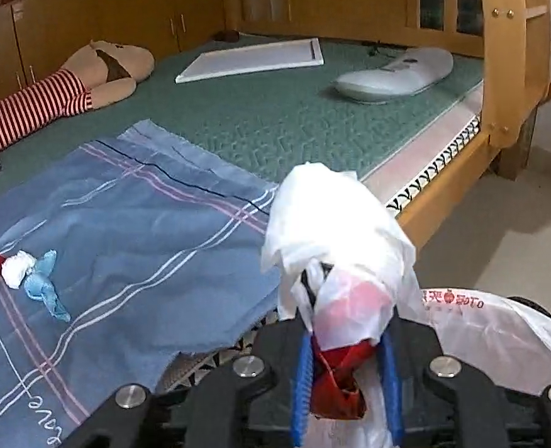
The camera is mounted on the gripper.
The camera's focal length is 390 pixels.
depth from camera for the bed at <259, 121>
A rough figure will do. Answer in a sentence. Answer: I'd say 0.82m.
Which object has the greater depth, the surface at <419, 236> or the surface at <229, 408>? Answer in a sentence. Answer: That's the surface at <419, 236>.
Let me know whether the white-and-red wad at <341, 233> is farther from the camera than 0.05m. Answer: yep
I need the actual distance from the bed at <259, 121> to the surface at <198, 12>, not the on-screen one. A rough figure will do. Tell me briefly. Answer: Straight line: 1.24m.
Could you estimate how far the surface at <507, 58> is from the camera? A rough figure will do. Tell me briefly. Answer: 0.61m or so.
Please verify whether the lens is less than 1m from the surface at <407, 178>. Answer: yep
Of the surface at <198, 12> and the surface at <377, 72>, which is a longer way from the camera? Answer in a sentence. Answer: I'd go with the surface at <198, 12>.
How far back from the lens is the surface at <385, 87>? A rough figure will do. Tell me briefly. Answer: Maybe 0.79m.
